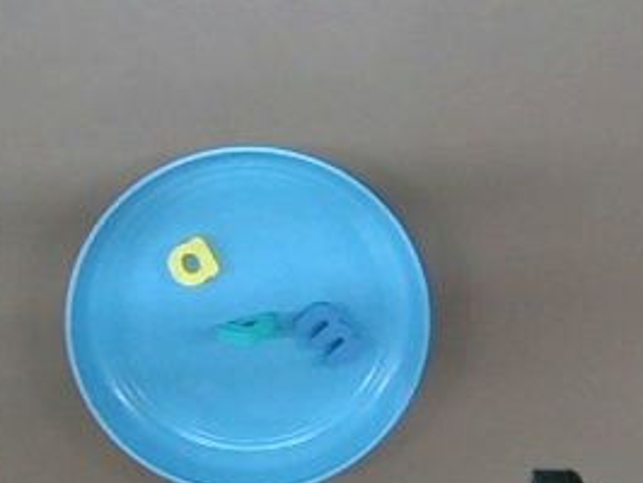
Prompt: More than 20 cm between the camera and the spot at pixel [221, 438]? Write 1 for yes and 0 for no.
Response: 1

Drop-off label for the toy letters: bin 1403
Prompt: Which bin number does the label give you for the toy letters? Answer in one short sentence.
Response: The toy letters go in bin 1403.

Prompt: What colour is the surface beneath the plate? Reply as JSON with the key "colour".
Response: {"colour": "brown"}

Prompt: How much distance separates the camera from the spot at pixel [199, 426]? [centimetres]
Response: Somewhere near 54.6 cm.

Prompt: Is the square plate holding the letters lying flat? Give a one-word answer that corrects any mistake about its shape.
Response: Round

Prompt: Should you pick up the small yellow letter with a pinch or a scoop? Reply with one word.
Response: Pinch

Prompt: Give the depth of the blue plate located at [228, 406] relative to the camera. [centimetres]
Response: Looks like 54.6 cm.

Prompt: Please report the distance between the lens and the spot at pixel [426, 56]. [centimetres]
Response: Depth: 51.6 cm.

